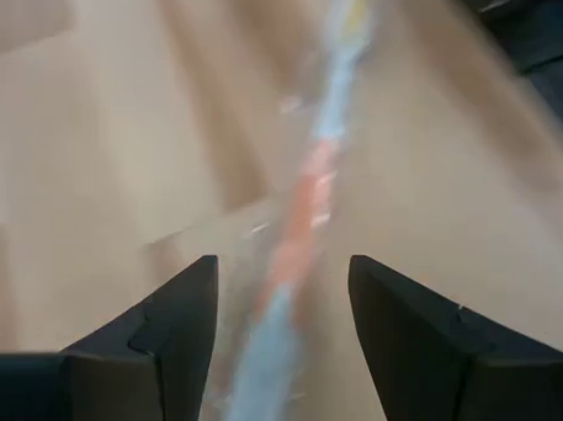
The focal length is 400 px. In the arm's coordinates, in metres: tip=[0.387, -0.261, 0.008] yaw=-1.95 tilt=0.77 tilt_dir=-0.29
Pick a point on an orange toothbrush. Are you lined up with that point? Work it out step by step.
Orange toothbrush: pixel (303, 211)
Spot straight below the gripper: (291, 283)
Error right in the image ≈ 0.005 m
Error up in the image ≈ 0.022 m
Image right, in the arm's axes = (cos(yaw), sin(yaw)) = (cos(-1.95), sin(-1.95)) = (-0.370, -0.929)
Image up, in the arm's axes = (-sin(yaw), cos(yaw)) = (0.929, -0.370)
Move = error right × image right + error up × image up = 0.005 × (-0.370, -0.929) + 0.022 × (0.929, -0.370) = (0.019, -0.013) m
Goal = tip + move = (0.387, -0.261) + (0.019, -0.013) = (0.406, -0.274) m
Distance to move = √(0.019² + (-0.013)²) = 0.023 m
Lined up (within 0.02 m)? 0.023 ≥ 0.02, so no
